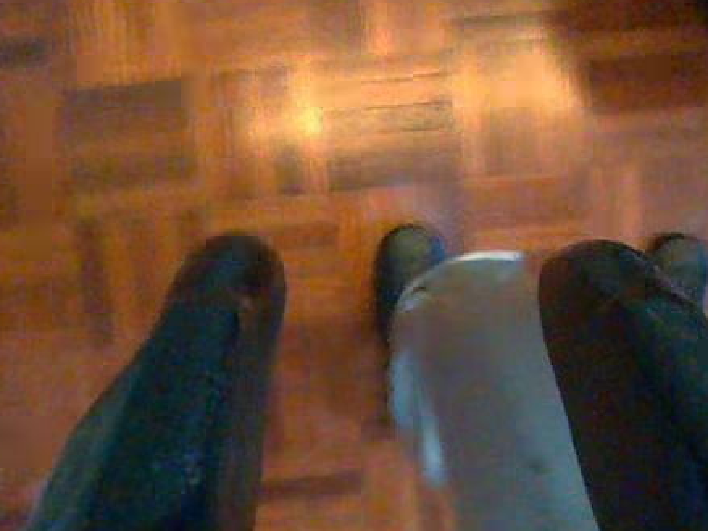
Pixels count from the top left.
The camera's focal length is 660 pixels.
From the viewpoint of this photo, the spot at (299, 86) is 0.595 m away.
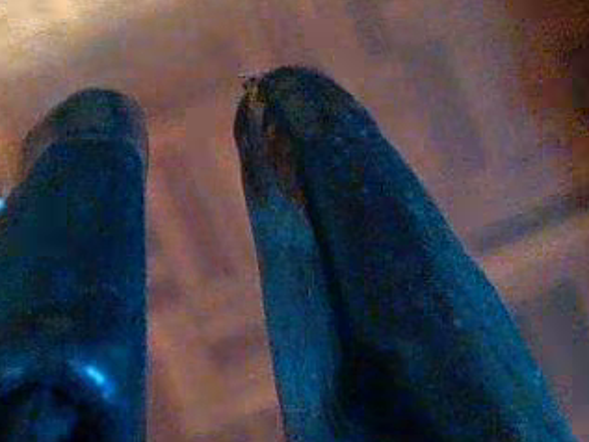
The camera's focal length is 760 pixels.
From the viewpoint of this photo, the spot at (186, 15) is 0.603 m away.
